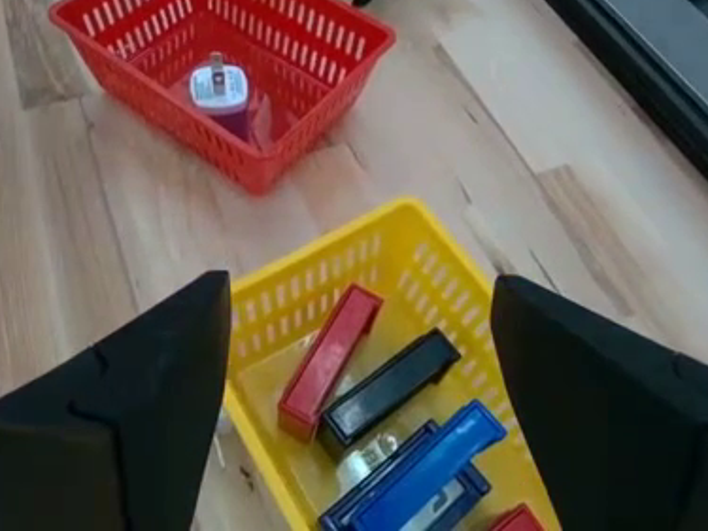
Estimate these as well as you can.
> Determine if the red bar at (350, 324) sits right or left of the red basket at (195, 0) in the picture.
right
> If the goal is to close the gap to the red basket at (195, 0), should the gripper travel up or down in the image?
up
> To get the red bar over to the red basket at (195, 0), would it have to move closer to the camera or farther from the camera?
farther
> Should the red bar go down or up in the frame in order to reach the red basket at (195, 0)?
up
